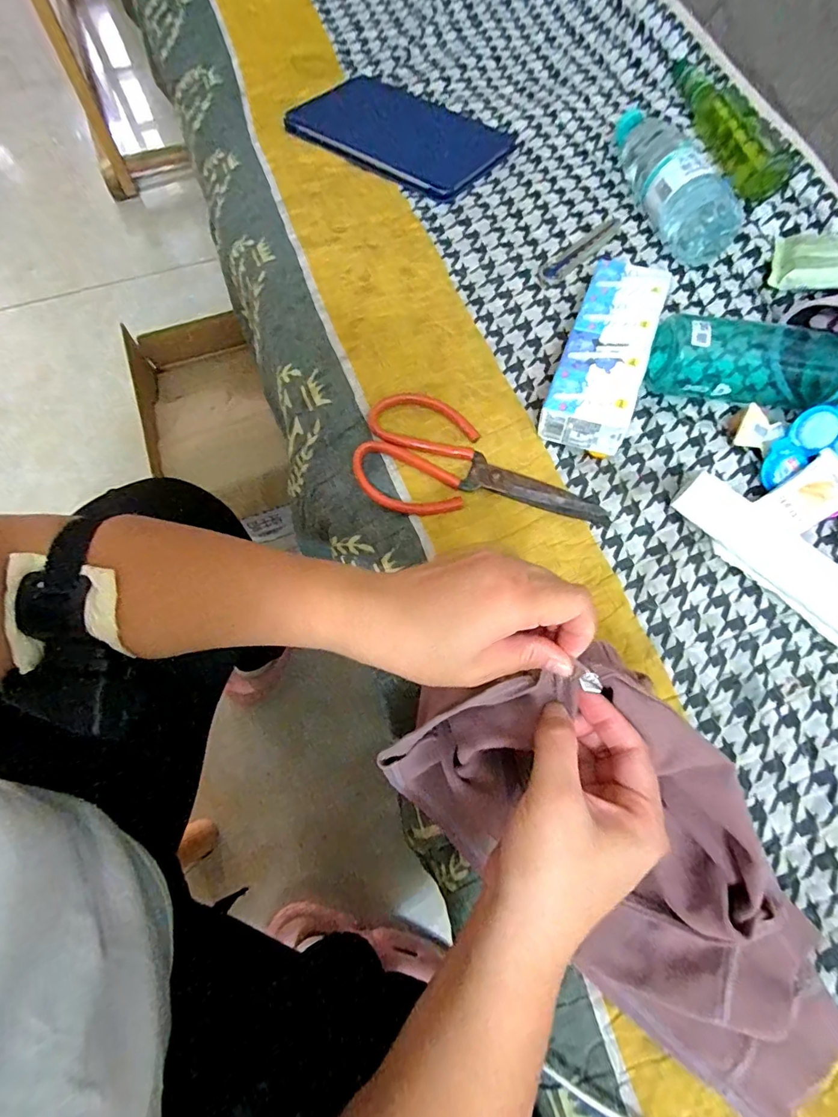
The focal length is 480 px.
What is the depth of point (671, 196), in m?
0.508
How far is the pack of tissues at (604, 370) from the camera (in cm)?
45.3
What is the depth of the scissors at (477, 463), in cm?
42.1
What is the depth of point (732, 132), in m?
0.550
